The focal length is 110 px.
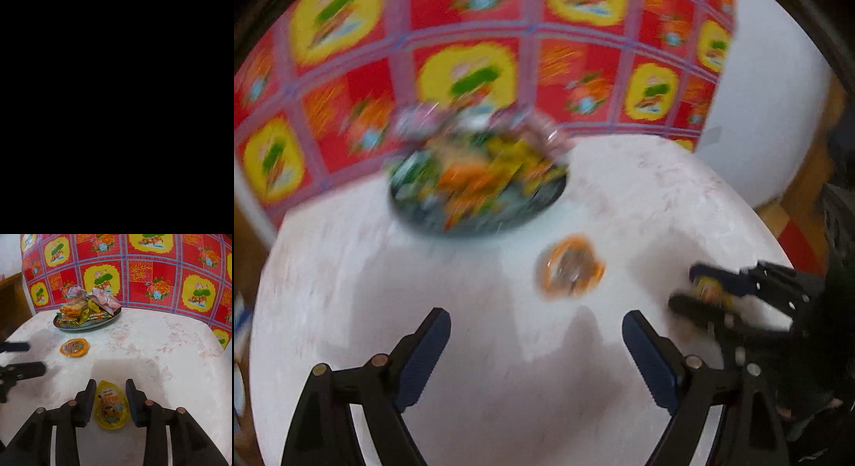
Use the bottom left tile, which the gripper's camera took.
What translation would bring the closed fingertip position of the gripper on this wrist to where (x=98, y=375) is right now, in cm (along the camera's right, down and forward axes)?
(-2.0, -0.7, 1.4)

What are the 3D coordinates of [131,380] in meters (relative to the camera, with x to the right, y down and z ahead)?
(0.017, 0.033, 0.116)

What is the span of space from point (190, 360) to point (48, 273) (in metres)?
0.488

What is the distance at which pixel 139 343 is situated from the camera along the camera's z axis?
0.186 m

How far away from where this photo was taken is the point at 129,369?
147 millimetres

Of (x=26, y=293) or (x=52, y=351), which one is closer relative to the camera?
(x=52, y=351)

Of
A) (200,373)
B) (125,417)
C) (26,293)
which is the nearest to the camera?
(125,417)

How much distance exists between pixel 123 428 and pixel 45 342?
219mm

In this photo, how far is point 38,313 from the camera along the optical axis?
365 millimetres

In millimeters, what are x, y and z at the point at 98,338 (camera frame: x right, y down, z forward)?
(-32, -21, 200)

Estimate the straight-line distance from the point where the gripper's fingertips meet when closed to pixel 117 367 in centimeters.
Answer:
2.9

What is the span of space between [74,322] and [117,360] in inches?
5.05

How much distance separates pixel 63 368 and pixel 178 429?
0.160 meters

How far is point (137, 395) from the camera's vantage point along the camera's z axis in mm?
90

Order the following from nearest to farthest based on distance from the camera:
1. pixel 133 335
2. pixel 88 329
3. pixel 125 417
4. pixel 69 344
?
pixel 125 417, pixel 69 344, pixel 133 335, pixel 88 329

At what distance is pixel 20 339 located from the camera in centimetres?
22.6

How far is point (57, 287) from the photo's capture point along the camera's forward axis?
31.3cm

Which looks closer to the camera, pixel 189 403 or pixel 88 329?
pixel 189 403

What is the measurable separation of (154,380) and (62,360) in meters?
0.144

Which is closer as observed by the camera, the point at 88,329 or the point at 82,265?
the point at 88,329

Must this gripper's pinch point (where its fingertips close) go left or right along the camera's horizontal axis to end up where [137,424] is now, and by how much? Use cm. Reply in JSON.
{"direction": "right", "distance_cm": 2.0}

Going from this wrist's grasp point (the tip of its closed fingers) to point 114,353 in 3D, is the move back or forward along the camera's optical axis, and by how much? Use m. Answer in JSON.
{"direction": "forward", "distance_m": 0.043}

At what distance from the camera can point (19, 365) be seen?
8.1cm

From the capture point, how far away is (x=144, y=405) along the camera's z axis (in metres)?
0.076

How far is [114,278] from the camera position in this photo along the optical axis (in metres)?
0.266

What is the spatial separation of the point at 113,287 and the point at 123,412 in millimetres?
311

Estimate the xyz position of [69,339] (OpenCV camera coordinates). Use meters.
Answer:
(-0.092, -0.022, 0.204)
